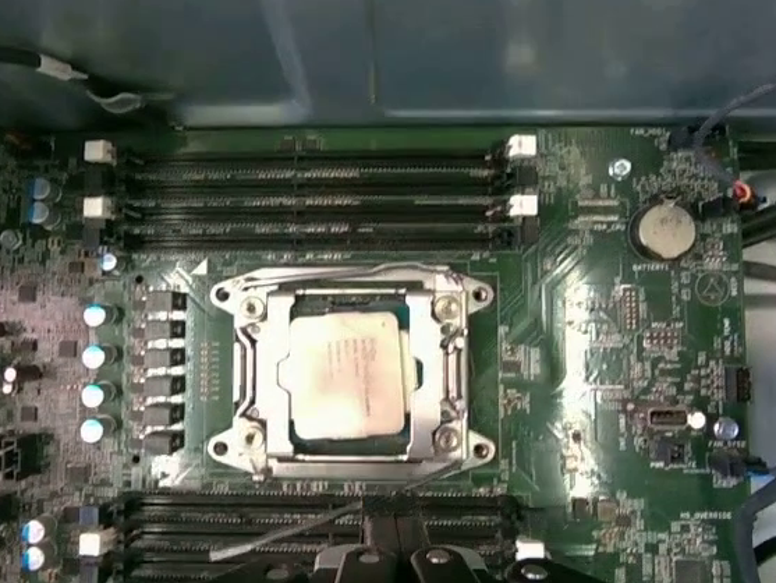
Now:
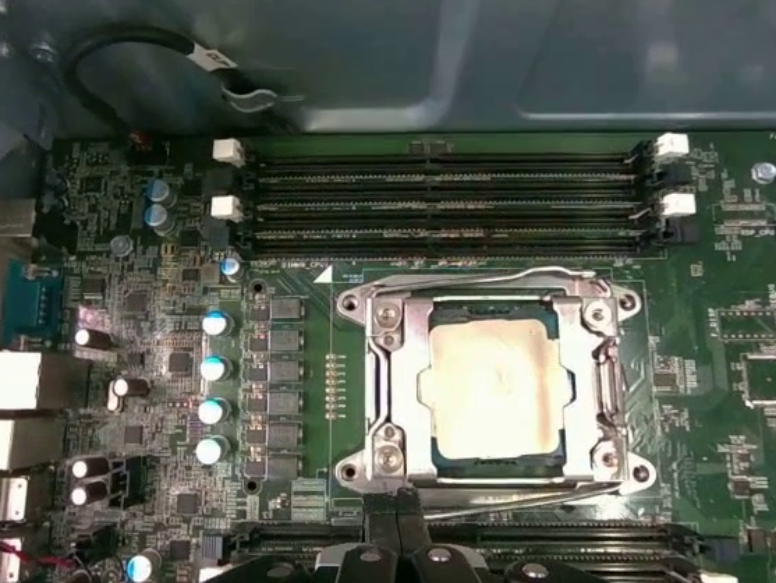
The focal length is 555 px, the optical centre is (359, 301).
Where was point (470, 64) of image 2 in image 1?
[314, 73]
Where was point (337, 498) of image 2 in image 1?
[211, 470]
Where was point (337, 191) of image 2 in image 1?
[211, 187]
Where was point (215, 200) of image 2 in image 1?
[86, 201]
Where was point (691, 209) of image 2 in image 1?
[532, 211]
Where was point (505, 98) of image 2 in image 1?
[362, 99]
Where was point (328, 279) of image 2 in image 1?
[203, 271]
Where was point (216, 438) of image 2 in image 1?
[102, 418]
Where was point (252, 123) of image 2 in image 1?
[132, 119]
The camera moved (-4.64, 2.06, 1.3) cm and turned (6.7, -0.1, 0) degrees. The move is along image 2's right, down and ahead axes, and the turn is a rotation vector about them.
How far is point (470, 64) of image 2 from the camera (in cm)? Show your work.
Same point in image 1: (314, 73)
Lens distortion: small
Without the rotation = (314, 73) rotated by (-6.7, 0.1, 0) degrees = (317, 146)
Disparity in x = 317 - 470 = -153 px
Pixels from centre = 317 - 359 = -42 px
Depth = (focal length · move right - pixels from centre · move ahead) / disparity = (555 · (-4.64) - (-42) · 1.3) / (-153) = (-2575.2 - (-54.6)) / (-153) = -2520.6 / (-153) = 16.5 cm
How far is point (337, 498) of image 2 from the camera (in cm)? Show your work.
Same point in image 1: (211, 470)
Lens distortion: small
Without the rotation = (211, 470) rotated by (-6.7, 0.1, 0) degrees = (206, 544)
Disparity in x = 206 - 337 = -131 px
Pixels from centre = 206 - 359 = -153 px
Depth = (focal length · move right - pixels from centre · move ahead) / disparity = (555 · (-4.64) - (-153) · 1.3) / (-131) = (-2575.2 - (-198.9)) / (-131) = -2376.3 / (-131) = 18.1 cm
